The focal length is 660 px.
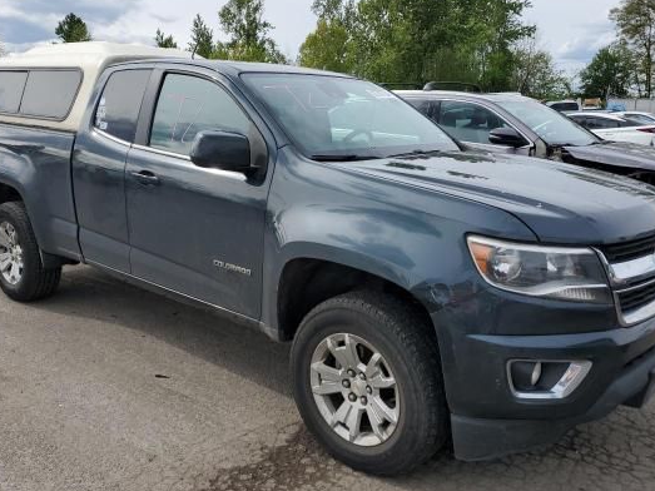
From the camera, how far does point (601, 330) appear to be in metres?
2.49

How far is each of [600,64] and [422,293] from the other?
86481 millimetres

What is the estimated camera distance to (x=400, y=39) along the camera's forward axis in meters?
46.2

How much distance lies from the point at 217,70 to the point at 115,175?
0.96 m

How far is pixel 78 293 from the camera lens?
18.4 feet

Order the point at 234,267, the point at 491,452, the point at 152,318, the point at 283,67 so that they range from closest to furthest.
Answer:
1. the point at 491,452
2. the point at 234,267
3. the point at 283,67
4. the point at 152,318

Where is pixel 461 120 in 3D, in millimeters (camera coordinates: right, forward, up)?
(1545, 7589, 1437)

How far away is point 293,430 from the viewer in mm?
3345

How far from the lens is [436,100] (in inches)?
310

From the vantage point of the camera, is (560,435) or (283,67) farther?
(283,67)

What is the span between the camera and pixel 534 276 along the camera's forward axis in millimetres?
2470

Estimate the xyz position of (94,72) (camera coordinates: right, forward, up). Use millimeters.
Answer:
(-1661, 4682, 1236)

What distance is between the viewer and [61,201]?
15.0 ft

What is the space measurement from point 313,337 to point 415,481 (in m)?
0.77

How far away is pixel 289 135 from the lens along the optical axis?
131 inches

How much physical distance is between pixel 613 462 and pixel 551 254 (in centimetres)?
124

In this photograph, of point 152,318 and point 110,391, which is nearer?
point 110,391

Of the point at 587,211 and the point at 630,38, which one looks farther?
the point at 630,38

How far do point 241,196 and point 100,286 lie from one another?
9.95 ft

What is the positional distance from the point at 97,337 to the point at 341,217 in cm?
252

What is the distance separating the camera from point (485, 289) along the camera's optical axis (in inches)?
97.1

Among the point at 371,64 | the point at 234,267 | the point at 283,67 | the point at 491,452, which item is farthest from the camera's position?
the point at 371,64

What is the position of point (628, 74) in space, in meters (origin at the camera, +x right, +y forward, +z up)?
(33.76, 73.96, 19.21)
